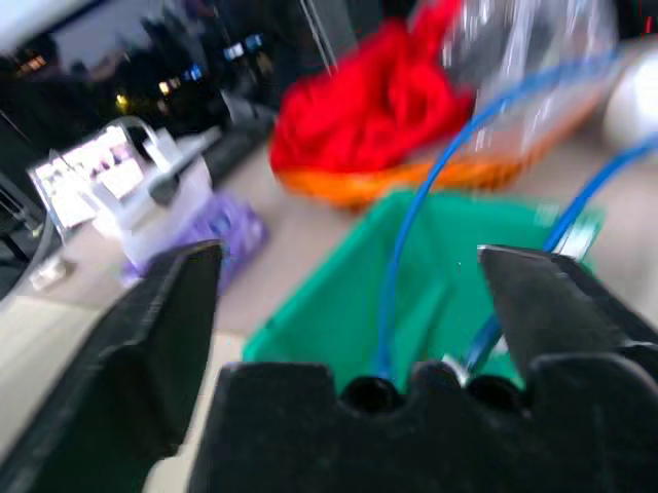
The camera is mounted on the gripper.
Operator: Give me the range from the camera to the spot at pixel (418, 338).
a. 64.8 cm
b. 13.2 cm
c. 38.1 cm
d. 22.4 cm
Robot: d
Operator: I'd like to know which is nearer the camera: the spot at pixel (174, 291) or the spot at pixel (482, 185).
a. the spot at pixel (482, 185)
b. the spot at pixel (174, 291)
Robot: b
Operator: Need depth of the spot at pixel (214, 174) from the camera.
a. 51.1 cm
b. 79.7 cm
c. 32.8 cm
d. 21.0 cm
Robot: a
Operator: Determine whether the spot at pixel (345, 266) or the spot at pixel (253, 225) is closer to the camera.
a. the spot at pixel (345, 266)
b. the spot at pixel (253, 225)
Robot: a
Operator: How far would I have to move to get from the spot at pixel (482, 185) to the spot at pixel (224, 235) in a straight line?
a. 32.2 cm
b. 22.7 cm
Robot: b
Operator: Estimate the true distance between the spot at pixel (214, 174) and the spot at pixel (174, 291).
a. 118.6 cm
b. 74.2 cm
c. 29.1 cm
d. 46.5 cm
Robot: d
